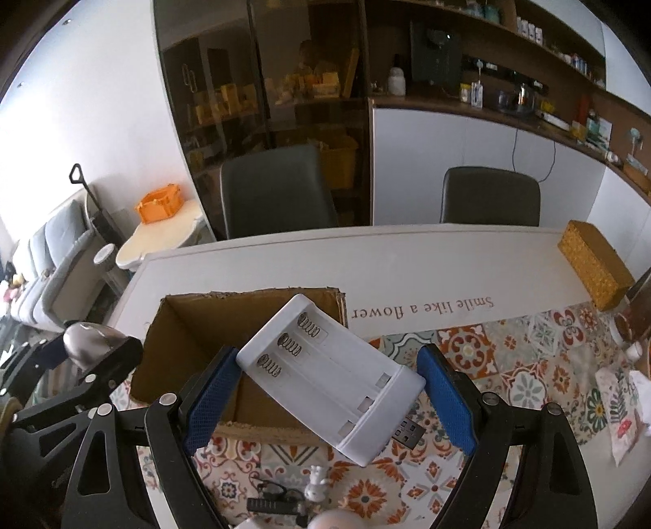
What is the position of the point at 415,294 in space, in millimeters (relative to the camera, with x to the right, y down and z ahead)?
(158, 26, 443)

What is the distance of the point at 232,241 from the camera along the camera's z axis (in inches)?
23.79

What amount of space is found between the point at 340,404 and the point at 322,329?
0.118ft

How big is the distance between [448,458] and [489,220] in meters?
0.600

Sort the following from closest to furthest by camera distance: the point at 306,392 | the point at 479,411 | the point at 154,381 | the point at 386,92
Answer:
1. the point at 479,411
2. the point at 306,392
3. the point at 154,381
4. the point at 386,92

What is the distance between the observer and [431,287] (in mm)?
449

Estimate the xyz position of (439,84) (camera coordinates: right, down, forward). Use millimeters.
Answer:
(547, -974, 870)

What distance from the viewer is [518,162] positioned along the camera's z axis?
31.40 inches

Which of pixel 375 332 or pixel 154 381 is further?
pixel 375 332

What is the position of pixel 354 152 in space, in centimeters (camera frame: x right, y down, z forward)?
(11.5, -58.5, 104.0)

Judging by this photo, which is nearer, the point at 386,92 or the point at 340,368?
the point at 340,368

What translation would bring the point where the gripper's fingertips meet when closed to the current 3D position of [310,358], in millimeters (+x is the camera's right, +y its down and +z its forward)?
(-9, -2, -21)

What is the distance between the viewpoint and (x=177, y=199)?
131.1 centimetres

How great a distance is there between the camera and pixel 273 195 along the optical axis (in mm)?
832

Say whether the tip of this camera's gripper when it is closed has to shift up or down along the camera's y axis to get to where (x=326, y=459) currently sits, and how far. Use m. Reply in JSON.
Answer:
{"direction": "down", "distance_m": 0.196}

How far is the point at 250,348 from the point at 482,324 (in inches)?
16.29

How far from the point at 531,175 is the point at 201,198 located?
1628 millimetres

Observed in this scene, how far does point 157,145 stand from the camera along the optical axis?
3.720ft

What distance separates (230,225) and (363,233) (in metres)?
0.538

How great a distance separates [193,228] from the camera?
1153mm

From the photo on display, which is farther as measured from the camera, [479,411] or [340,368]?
[340,368]

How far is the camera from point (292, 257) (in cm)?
54.1

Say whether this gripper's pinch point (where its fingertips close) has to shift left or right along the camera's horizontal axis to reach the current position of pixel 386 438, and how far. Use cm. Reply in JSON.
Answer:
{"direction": "right", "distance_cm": 2.1}

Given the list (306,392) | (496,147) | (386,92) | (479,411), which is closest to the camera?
(479,411)

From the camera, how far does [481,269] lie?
0.469 meters

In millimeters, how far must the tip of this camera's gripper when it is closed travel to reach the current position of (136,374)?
232

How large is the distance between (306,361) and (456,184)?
61.7 centimetres
